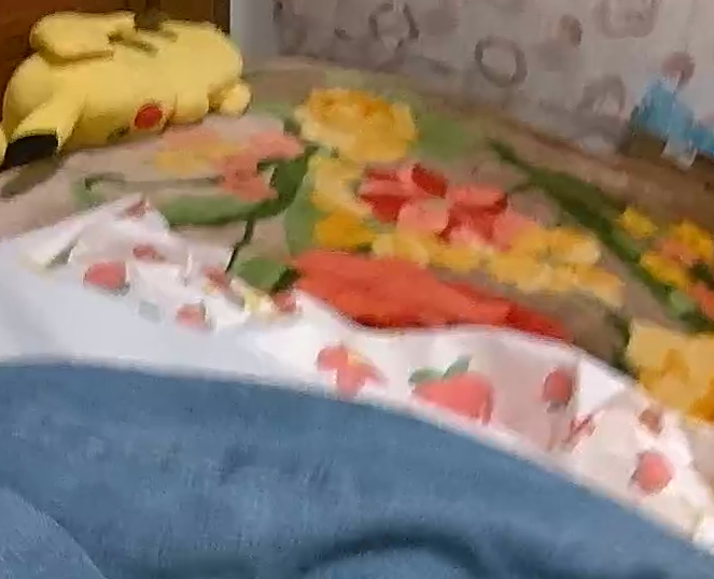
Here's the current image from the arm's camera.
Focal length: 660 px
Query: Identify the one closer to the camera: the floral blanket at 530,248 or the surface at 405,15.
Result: Going with the floral blanket at 530,248.
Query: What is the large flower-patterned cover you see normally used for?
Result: It is normally used to cover a bed or keep someone warm.
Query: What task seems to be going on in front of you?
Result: It looks like bedding is being arranged or folded on a bed, though the exact task isn't clear.
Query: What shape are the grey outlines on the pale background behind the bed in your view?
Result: They look like rough rings.
